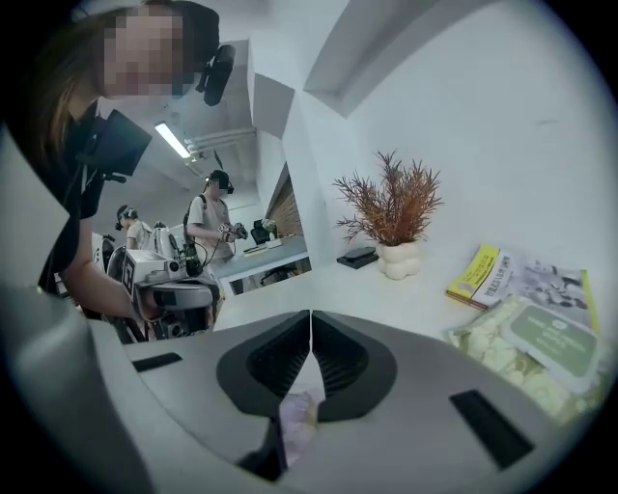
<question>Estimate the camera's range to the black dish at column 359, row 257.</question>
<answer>45.6 centimetres</answer>
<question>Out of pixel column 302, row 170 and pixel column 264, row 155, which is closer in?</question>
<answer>pixel column 302, row 170</answer>
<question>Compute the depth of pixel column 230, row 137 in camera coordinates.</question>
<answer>231.0 centimetres</answer>
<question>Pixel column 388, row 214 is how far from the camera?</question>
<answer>26.3 centimetres</answer>
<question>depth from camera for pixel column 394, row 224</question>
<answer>26.5 centimetres</answer>
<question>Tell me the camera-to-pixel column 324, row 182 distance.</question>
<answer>50.6 centimetres</answer>
